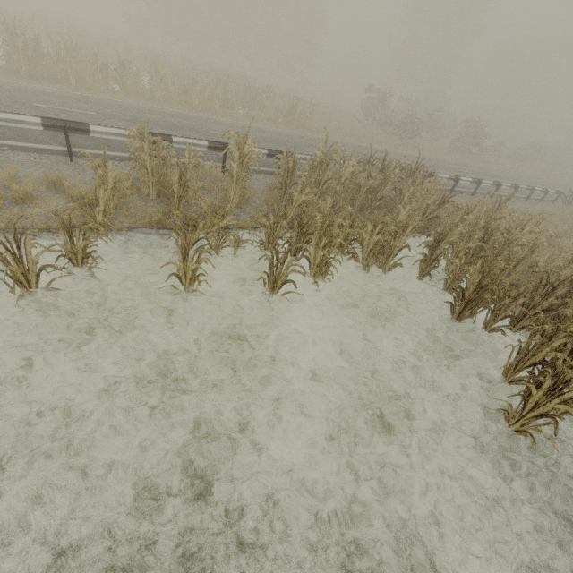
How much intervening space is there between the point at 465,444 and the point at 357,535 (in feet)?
7.55

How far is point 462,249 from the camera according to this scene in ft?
25.8

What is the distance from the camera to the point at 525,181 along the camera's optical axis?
24.6 metres

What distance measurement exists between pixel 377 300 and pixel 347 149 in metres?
12.4

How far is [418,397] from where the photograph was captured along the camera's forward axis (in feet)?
16.6

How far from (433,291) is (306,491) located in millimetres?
6053

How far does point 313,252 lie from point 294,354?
2.19 metres

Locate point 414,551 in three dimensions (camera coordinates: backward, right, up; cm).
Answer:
(-339, 151, -313)

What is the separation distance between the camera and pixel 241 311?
593 cm

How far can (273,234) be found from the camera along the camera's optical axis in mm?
6703

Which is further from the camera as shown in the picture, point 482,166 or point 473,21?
point 473,21

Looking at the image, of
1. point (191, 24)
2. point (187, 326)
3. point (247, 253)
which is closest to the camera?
point (187, 326)

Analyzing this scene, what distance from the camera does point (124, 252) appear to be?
20.0 ft

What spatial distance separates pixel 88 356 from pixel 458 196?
17.4 meters

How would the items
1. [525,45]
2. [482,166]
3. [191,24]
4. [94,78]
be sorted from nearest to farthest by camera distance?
[94,78]
[482,166]
[191,24]
[525,45]

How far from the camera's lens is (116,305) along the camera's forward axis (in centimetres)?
527

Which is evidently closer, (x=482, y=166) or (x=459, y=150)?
(x=482, y=166)

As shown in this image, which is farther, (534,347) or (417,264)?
(417,264)

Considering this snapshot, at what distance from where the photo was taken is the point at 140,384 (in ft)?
13.9

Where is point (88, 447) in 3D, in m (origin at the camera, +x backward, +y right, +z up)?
(-3.50, -2.43, -1.97)

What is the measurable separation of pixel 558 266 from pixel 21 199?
504 inches

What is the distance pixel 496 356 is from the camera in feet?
20.2
